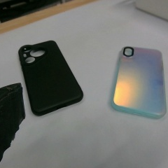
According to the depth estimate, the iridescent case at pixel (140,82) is 0.247 m from the camera.
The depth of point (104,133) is 0.194 m.
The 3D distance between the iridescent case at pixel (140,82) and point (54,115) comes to 0.144 m.
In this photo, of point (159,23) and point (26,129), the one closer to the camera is point (26,129).
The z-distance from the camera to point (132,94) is 0.231 m.
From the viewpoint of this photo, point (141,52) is 0.298 m away.
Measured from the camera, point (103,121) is 0.205 m away.
